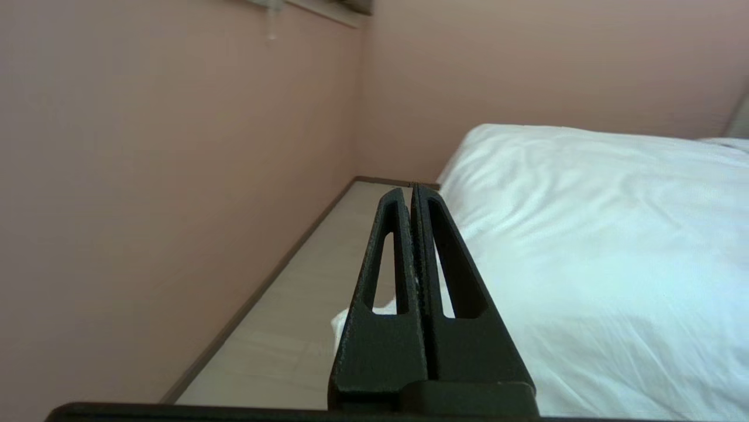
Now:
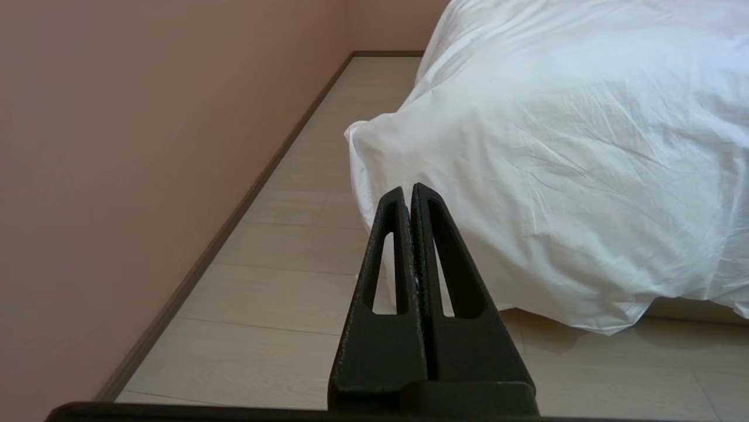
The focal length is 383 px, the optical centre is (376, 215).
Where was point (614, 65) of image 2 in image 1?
[635, 297]
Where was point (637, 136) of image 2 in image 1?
[670, 388]
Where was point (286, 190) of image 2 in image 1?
[264, 331]
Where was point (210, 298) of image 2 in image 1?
out of view
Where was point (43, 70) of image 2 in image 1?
[5, 230]
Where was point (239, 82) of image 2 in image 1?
[233, 217]
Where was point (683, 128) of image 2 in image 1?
[725, 388]
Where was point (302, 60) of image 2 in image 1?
[304, 189]
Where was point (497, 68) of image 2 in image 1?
[506, 279]
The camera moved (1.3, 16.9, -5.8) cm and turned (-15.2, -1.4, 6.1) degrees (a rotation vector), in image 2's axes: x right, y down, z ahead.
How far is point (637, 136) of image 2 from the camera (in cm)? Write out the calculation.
Match in image 1: (670, 388)
Lens distortion: small
Without the rotation = (670, 388) rotated by (15.2, 1.4, -6.1) degrees = (675, 249)
Parallax in y = 249 - 136 = 113 px
Pixels from centre = 249 - 215 = 34 px
Depth = (focal length * move down - pixels from centre * move ahead) / parallax = (383 * 16.9 - 34 * (-5.8)) / 113 = (6472.7 - (-197.2)) / 113 = 6669.9 / 113 = 59.0 cm
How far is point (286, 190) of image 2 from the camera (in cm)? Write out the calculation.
Match in image 1: (264, 331)
Lens distortion: small
Without the rotation = (264, 331) rotated by (15.2, 1.4, -6.1) degrees = (286, 236)
Parallax in y = 236 - 190 = 46 px
Pixels from centre = 236 - 215 = 21 px
Depth = (focal length * move down - pixels from centre * move ahead) / parallax = (383 * 16.9 - 21 * (-5.8)) / 46 = (6472.7 - (-121.8)) / 46 = 6594.5 / 46 = 143.4 cm
